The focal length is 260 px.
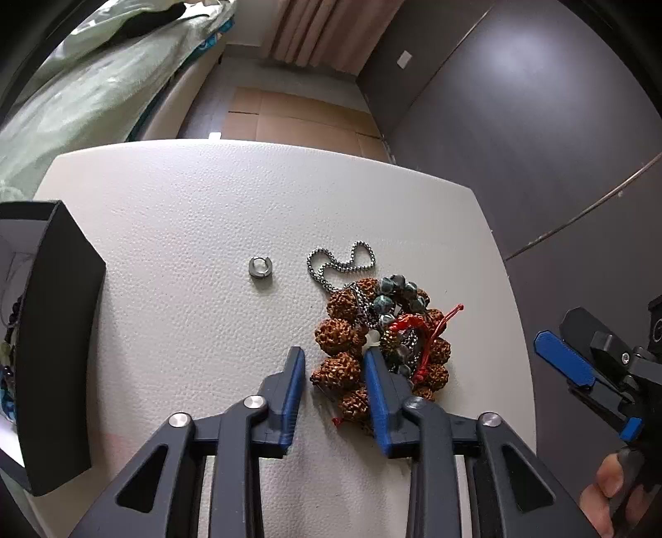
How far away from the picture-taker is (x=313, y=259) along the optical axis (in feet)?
0.488

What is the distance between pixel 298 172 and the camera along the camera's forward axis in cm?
16.9

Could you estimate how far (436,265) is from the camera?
0.606ft

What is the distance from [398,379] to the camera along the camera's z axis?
0.093 m

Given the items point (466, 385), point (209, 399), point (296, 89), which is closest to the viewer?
point (209, 399)

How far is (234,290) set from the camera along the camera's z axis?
0.412 ft

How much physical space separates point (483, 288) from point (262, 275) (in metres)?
0.184

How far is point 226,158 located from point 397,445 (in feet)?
0.618

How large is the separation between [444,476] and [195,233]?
0.153 m

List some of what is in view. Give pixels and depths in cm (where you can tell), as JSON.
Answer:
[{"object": "brown seed beads", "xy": [337, 335], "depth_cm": 11.6}, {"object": "chain", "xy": [341, 265]}]

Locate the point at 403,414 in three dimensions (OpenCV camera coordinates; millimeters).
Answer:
(23, 42, 75)

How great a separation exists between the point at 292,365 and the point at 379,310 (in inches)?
1.93

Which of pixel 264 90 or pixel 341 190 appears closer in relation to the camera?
pixel 341 190

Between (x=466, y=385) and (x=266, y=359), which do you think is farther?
(x=466, y=385)

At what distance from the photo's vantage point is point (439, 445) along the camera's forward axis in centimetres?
5.7

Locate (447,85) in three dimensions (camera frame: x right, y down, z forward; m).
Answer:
(0.398, -0.700, 0.604)

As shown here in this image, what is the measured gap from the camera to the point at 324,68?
3.498 feet

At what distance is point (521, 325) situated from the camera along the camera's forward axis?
0.202 m
